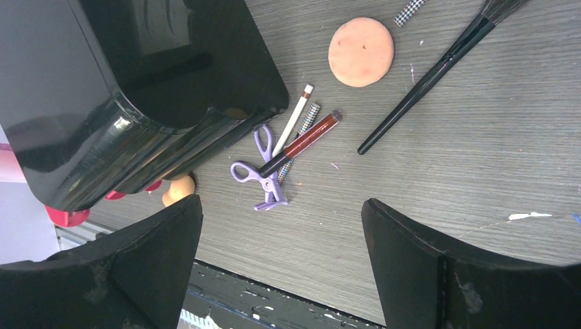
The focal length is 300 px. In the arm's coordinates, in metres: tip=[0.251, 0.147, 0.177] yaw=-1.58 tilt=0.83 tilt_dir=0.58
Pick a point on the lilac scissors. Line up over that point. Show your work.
Lilac scissors: at (275, 199)
Going straight down, the gripper lands at: (372, 156)
Error right in the image ≈ -0.108 m
Error up in the image ≈ -0.058 m
Image right, in the arm's axes = (cos(yaw), sin(yaw)) = (cos(-1.58), sin(-1.58)) = (-0.009, -1.000)
Image up, in the arm's axes = (-sin(yaw), cos(yaw)) = (1.000, -0.009)
Move = error right × image right + error up × image up = -0.108 × (-0.009, -1.000) + (-0.058) × (1.000, -0.009) = (-0.057, 0.109) m
Goal = tip + move = (0.251, 0.147) + (-0.057, 0.109) = (0.194, 0.256) m
Length of the move = √((-0.057)² + 0.109²) = 0.123 m
Lined up to begin with (within 0.02 m)? 0.123 ≥ 0.02, so no
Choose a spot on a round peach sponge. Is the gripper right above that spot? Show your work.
Round peach sponge: at (362, 42)
Going straight down, the gripper lands at: (372, 156)
Error right in the image ≈ -0.010 m
Error up in the image ≈ 0.102 m
Image right, in the arm's axes = (cos(yaw), sin(yaw)) = (cos(-1.58), sin(-1.58)) = (-0.009, -1.000)
Image up, in the arm's axes = (-sin(yaw), cos(yaw)) = (1.000, -0.009)
Move = error right × image right + error up × image up = -0.010 × (-0.009, -1.000) + 0.102 × (1.000, -0.009) = (0.102, 0.009) m
Goal = tip + move = (0.251, 0.147) + (0.102, 0.009) = (0.353, 0.156) m
Length of the move = √(0.102² + 0.009²) = 0.102 m
Lined up (within 0.02 m)? 0.102 ≥ 0.02, so no
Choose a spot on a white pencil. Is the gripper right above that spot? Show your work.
White pencil: at (295, 116)
Going straight down, the gripper lands at: (372, 156)
Error right in the image ≈ -0.082 m
Error up in the image ≈ 0.037 m
Image right, in the arm's axes = (cos(yaw), sin(yaw)) = (cos(-1.58), sin(-1.58)) = (-0.009, -1.000)
Image up, in the arm's axes = (-sin(yaw), cos(yaw)) = (1.000, -0.009)
Move = error right × image right + error up × image up = -0.082 × (-0.009, -1.000) + 0.037 × (1.000, -0.009) = (0.038, 0.082) m
Goal = tip + move = (0.251, 0.147) + (0.038, 0.082) = (0.289, 0.229) m
Length of the move = √(0.038² + 0.082²) = 0.090 m
Lined up (within 0.02 m)? 0.090 ≥ 0.02, so no
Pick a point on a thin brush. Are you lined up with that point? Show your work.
Thin brush: at (471, 38)
Going straight down, the gripper lands at: (372, 156)
Error right in the image ≈ 0.072 m
Error up in the image ≈ 0.099 m
Image right, in the arm's axes = (cos(yaw), sin(yaw)) = (cos(-1.58), sin(-1.58)) = (-0.009, -1.000)
Image up, in the arm's axes = (-sin(yaw), cos(yaw)) = (1.000, -0.009)
Move = error right × image right + error up × image up = 0.072 × (-0.009, -1.000) + 0.099 × (1.000, -0.009) = (0.098, -0.073) m
Goal = tip + move = (0.251, 0.147) + (0.098, -0.073) = (0.349, 0.074) m
Length of the move = √(0.098² + (-0.073)²) = 0.122 m
Lined up (within 0.02 m)? 0.122 ≥ 0.02, so no
